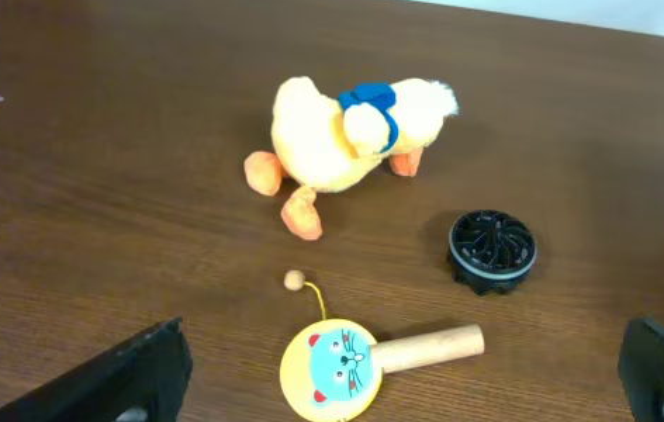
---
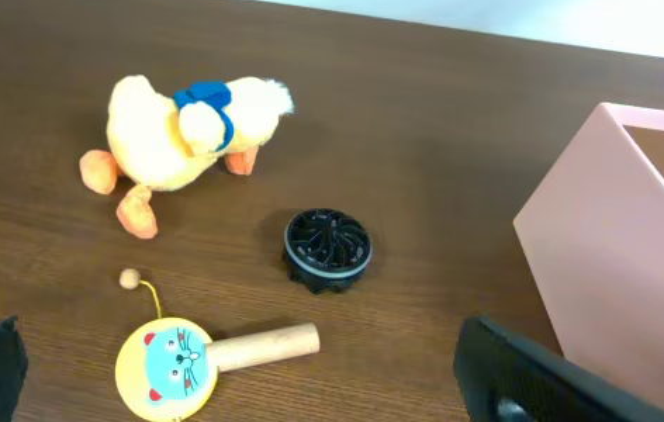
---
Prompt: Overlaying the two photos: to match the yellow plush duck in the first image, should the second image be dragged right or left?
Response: right

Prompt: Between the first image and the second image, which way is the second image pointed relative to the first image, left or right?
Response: right

